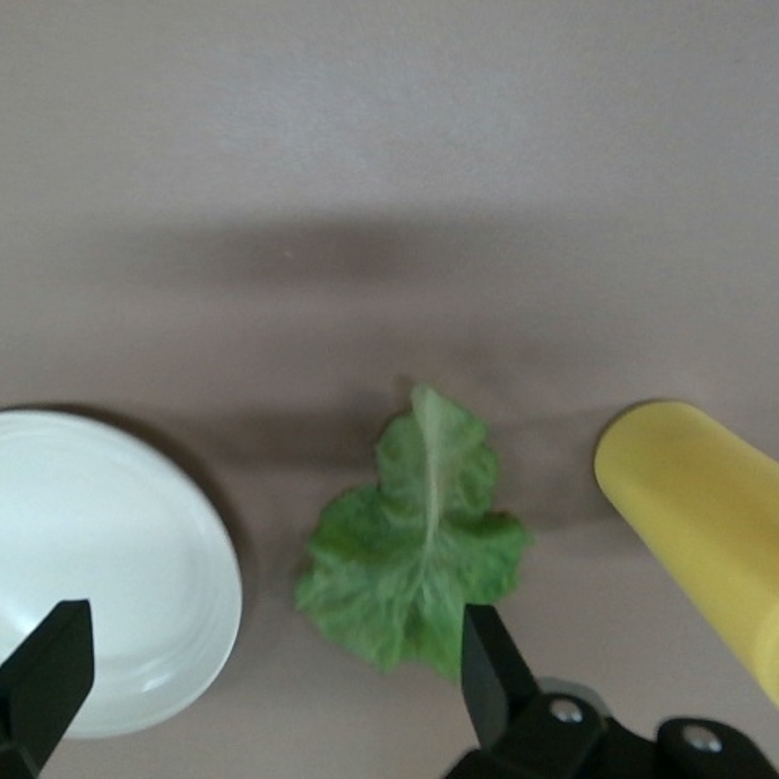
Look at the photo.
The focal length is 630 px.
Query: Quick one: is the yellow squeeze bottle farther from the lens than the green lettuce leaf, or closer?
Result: Closer
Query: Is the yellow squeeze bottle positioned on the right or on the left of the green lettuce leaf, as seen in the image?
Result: Right
